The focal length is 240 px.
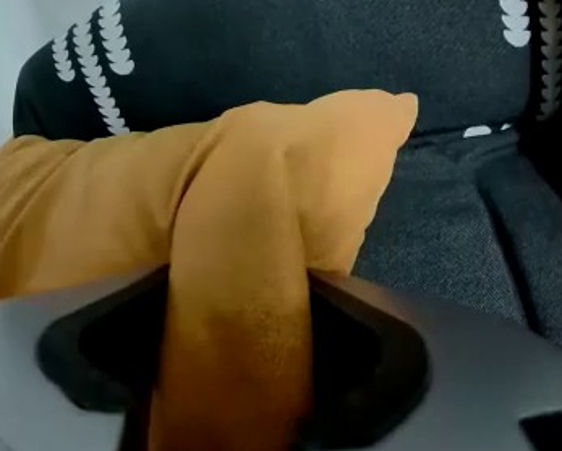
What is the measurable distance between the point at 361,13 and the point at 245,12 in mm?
132

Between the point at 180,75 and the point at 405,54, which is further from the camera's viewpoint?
the point at 180,75

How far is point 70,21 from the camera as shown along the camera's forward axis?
8.95 inches

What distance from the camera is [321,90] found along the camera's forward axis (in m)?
0.259

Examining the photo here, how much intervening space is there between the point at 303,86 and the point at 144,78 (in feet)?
0.723

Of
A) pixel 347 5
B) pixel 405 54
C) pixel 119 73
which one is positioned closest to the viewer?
pixel 347 5

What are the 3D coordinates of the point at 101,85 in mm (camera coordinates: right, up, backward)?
(-275, 203, -268)

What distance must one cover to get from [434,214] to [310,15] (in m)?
0.251

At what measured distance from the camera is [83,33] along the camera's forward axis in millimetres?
215

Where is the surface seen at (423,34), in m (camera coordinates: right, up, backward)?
(0.169, 0.193, -0.204)

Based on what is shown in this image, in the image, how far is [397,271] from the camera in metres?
0.226

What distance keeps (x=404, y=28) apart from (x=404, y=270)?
24.6cm

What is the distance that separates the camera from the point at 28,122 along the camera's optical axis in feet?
1.003

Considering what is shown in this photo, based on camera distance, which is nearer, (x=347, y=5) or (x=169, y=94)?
(x=347, y=5)

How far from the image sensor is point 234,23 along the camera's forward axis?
21.1 centimetres

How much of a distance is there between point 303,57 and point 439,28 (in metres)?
0.161

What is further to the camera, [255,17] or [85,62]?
[85,62]

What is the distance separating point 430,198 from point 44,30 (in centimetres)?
69.1

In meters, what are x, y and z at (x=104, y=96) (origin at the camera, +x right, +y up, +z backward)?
(-0.275, 0.189, -0.281)

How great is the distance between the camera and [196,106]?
0.285 meters

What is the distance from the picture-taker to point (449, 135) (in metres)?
0.300

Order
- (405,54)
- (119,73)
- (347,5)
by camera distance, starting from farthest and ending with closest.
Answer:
(119,73), (405,54), (347,5)

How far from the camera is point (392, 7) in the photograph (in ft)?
0.620
